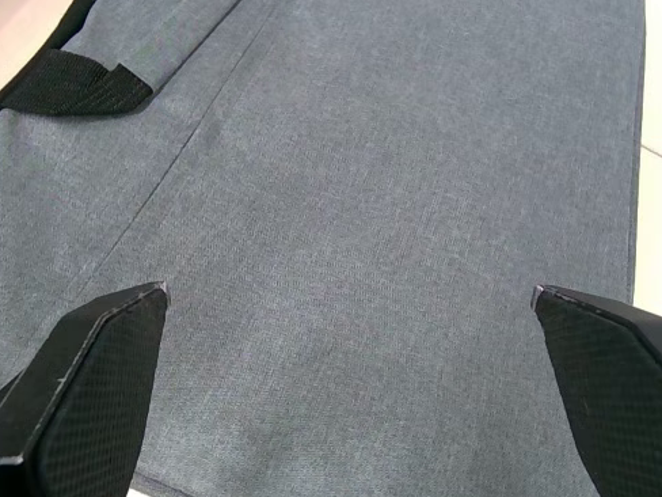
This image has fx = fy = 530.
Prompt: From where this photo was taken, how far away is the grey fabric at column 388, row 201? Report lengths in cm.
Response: 22.5 centimetres.

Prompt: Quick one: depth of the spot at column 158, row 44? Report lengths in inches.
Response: 8.9 inches.

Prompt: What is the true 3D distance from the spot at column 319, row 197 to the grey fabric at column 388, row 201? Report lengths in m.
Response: 0.029 metres.

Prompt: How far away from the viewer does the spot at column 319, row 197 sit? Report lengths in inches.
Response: 8.6 inches.

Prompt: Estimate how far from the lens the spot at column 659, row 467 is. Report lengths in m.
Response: 0.068 metres.

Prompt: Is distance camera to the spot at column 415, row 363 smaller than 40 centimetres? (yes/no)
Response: Yes.

